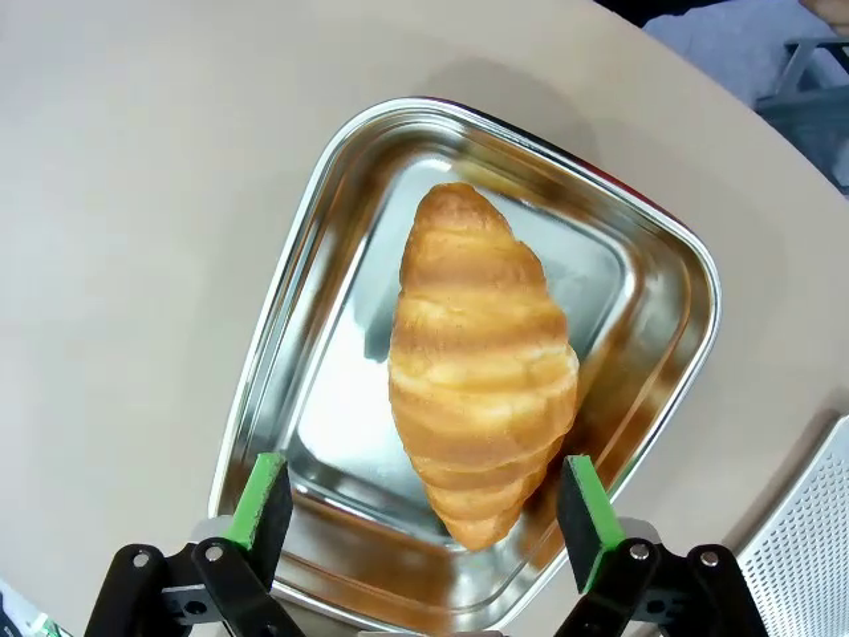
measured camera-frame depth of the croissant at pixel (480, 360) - 14.6 centimetres
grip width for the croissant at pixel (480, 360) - 6.4 centimetres
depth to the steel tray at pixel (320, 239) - 14.3 centimetres
